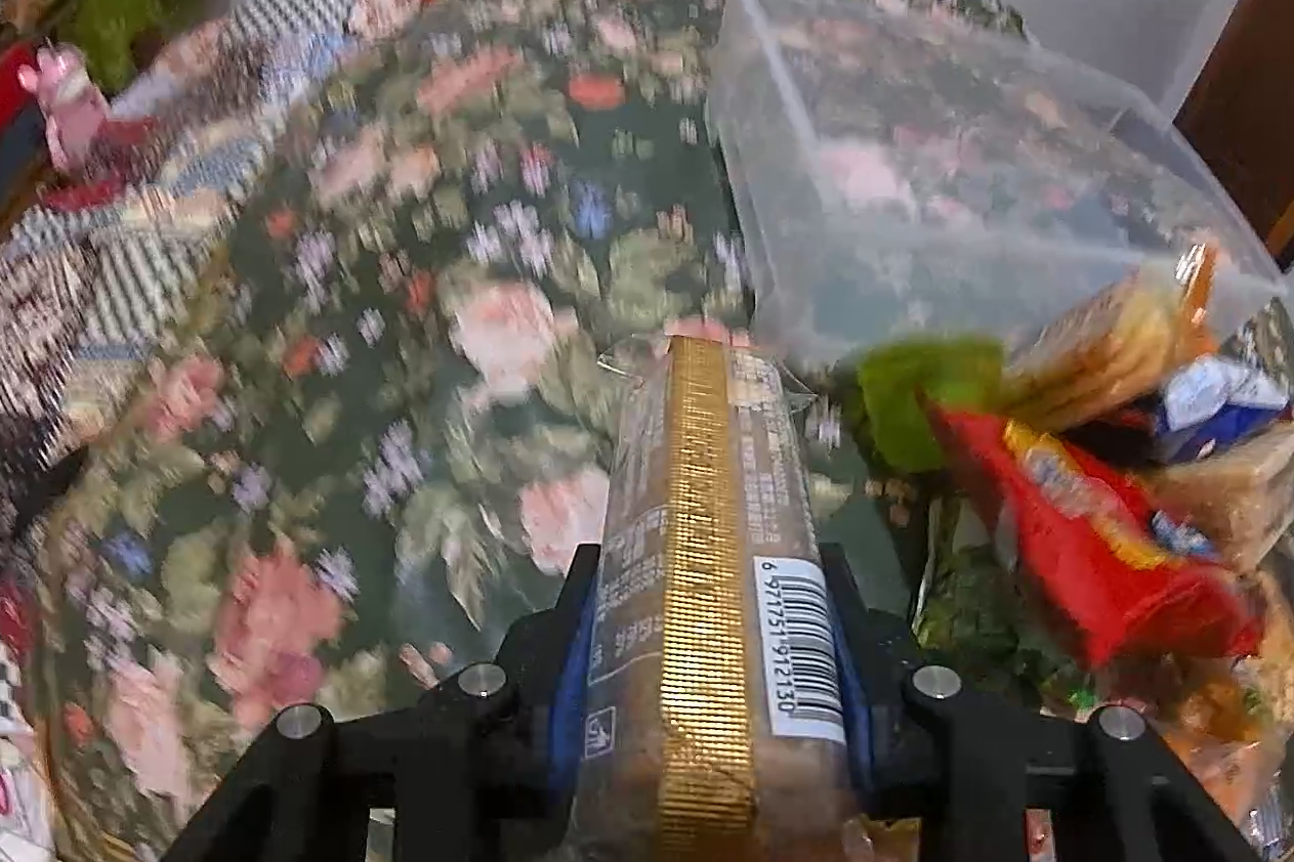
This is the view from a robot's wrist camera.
[INFO] sensor-to-gold strip at (703, 800) distance: 6.4 centimetres
[INFO] width across the gold strip at (703, 800): 1.1 centimetres
[INFO] the floral bedspread at (356, 463) depth estimate: 17.3 centimetres
